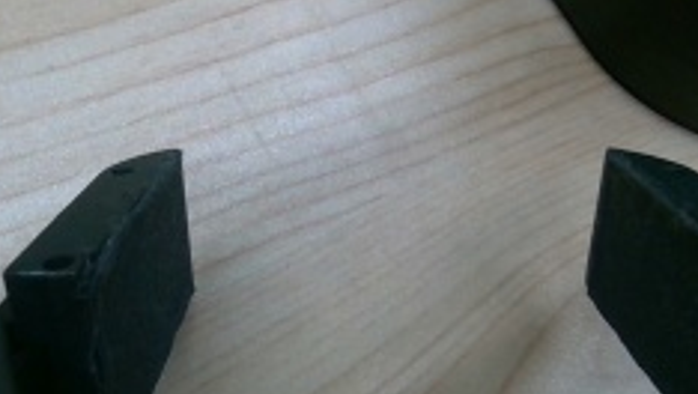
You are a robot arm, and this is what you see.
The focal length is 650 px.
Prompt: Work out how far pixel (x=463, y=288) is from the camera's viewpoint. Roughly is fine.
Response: 11 cm

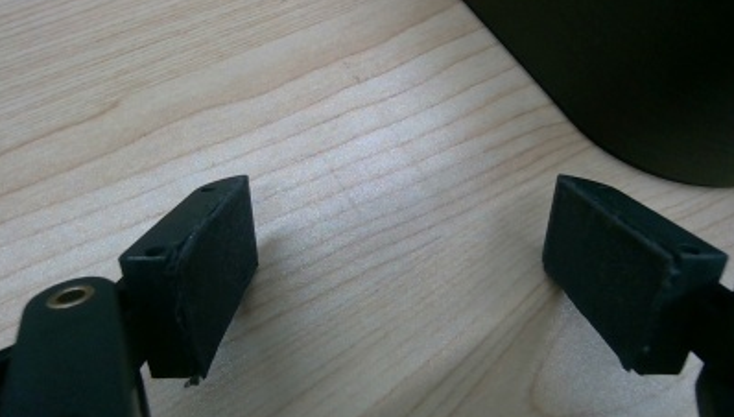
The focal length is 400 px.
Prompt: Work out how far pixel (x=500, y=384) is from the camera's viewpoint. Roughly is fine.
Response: 9 cm

